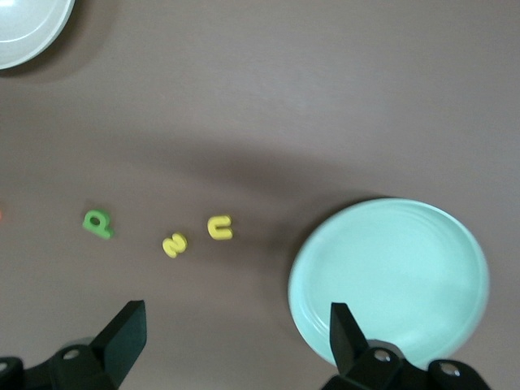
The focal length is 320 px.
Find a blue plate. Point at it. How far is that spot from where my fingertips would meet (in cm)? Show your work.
Where the fingertips would meet: at (241, 310), depth ≈ 16.4 cm
Blue plate: at (407, 267), depth ≈ 33.4 cm
Forward = object depth - fingertip depth = 33.4 - 16.4 = 17.0 cm
Right of the fingertips ≈ 16.6 cm
Down from the fingertips ≈ 1.7 cm
Straight-line distance = √(forward² + right² + down²) = √(17.0² + 16.6² + 1.7²) = 23.8 cm
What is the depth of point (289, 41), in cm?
29.4
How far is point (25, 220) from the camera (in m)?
0.347
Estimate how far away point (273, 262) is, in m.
0.344
